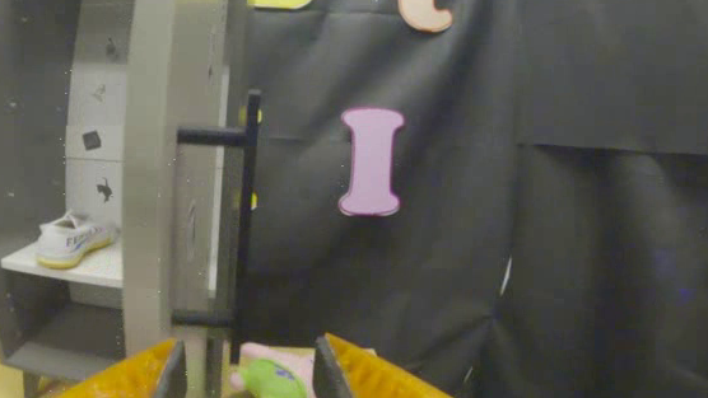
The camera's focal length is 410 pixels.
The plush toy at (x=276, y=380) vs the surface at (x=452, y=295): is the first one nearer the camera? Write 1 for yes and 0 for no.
1
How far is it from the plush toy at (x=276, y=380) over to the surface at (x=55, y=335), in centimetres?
42.5 centimetres
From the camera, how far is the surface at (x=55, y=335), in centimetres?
55.9 centimetres
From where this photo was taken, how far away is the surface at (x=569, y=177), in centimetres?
88.4 centimetres
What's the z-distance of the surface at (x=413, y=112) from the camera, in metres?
1.011 metres
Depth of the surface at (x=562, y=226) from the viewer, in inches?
35.9 inches
